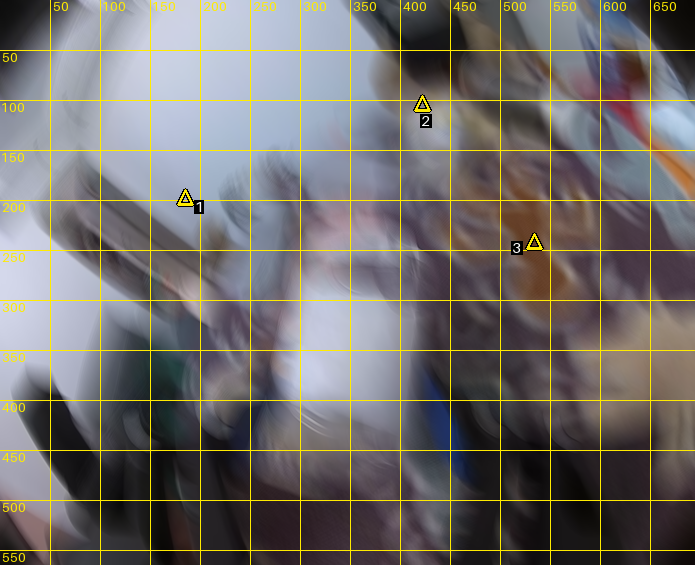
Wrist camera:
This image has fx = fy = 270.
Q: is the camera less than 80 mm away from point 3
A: No
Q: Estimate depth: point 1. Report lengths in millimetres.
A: 2118 mm
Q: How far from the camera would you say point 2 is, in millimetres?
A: 297 mm
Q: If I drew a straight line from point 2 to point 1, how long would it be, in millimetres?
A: 2578 mm
